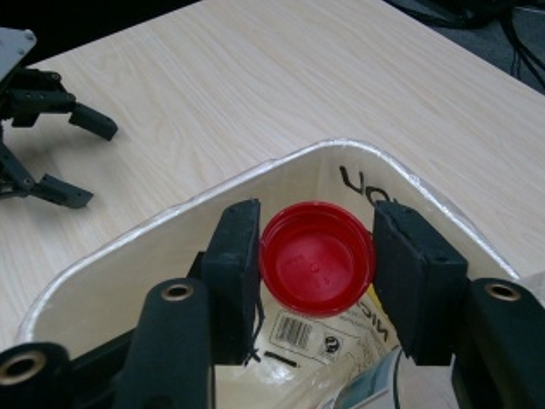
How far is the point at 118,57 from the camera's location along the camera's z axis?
445 millimetres

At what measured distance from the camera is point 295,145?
14.21 inches

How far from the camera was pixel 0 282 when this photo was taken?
0.292 meters

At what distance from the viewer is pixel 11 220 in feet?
1.061

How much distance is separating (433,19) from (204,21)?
138.7 cm

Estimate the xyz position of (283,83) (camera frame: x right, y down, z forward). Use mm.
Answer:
(13, -132, 411)

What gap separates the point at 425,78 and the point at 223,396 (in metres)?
0.372

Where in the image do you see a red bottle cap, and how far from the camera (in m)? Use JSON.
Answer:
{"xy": [316, 257], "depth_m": 0.096}

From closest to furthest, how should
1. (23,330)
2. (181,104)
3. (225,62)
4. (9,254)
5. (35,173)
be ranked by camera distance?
(23,330), (9,254), (35,173), (181,104), (225,62)

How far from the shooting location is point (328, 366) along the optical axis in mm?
247

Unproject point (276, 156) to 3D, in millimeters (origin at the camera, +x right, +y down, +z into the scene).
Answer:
(4, -46, 355)

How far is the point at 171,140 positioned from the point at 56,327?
0.848 ft

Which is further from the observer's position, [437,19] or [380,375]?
[437,19]

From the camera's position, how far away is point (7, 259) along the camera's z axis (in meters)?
0.303

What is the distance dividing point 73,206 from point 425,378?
11.74 inches

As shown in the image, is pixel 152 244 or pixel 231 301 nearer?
pixel 231 301

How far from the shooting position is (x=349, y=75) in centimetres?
41.7

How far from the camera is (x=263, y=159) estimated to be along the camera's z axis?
35.3cm
